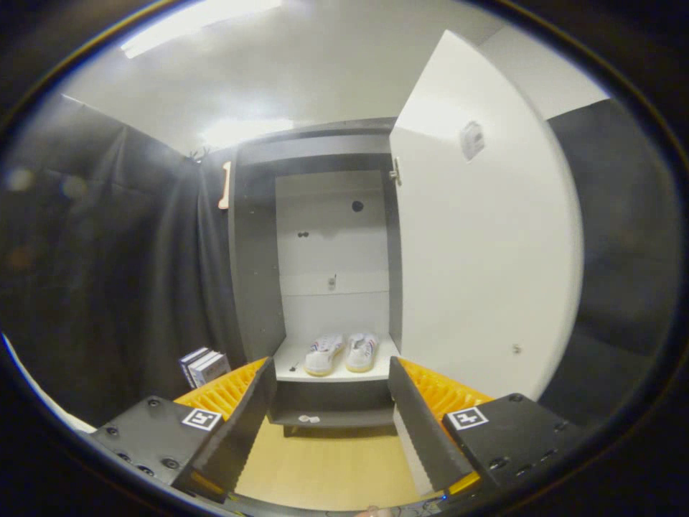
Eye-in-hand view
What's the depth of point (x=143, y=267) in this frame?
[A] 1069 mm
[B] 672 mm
[B] 672 mm
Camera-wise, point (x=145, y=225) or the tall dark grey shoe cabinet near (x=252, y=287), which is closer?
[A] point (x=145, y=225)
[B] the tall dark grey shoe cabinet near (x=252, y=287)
[B] the tall dark grey shoe cabinet near (x=252, y=287)
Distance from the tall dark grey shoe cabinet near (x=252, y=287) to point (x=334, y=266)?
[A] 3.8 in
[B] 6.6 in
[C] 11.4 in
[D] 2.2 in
[C] 11.4 in
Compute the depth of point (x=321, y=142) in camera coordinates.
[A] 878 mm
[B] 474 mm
[B] 474 mm
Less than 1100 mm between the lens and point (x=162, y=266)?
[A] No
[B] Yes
[B] Yes
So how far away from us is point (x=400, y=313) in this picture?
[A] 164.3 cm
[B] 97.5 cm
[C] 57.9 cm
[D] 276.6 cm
[C] 57.9 cm
